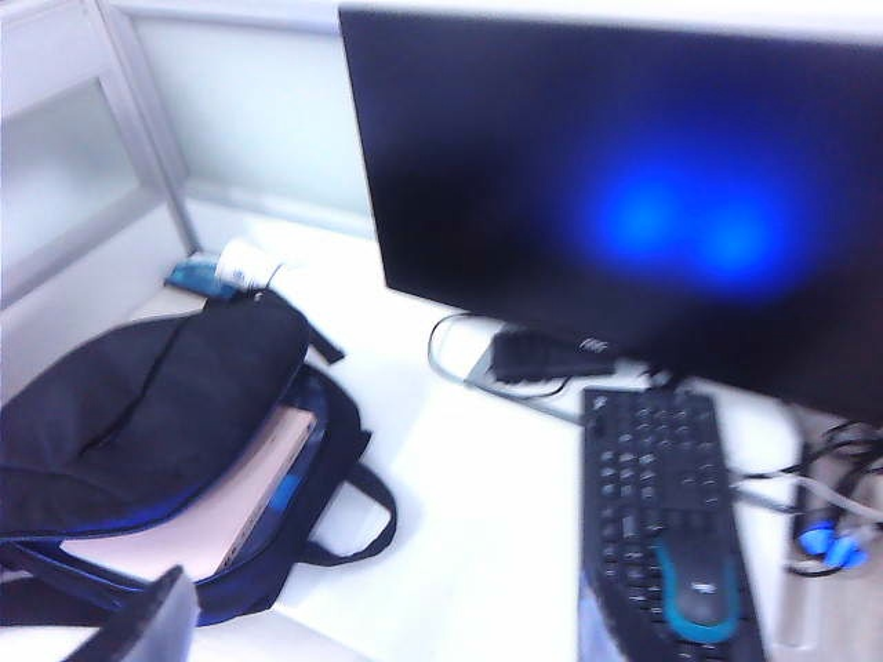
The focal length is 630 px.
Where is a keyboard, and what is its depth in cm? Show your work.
Location: (664, 579)
Edge pixels: (582, 525), (734, 525)
Apparent size = 734 - 582 = 152 px
True size ≈ 13.6 cm
Distance = focal length * true size / apparent size = 630 * 13.6 / 152 = 56.4 cm
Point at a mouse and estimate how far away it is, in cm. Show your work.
Location: (700, 585)
Edge pixels: (662, 590), (736, 581)
Apparent size = sqrt((736 - 662)^2 + (590 - 581)^2) = 75 px
True size ≈ 6.1 cm
Distance = focal length * true size / apparent size = 630 * 6.1 / 75 = 51.2 cm
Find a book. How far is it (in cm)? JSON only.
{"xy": [203, 537], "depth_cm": 59.3}
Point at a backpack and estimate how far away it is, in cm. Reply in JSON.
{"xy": [105, 437], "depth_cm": 60.0}
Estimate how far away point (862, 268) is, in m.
0.48
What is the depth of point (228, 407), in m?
0.59
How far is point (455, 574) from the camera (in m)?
0.59
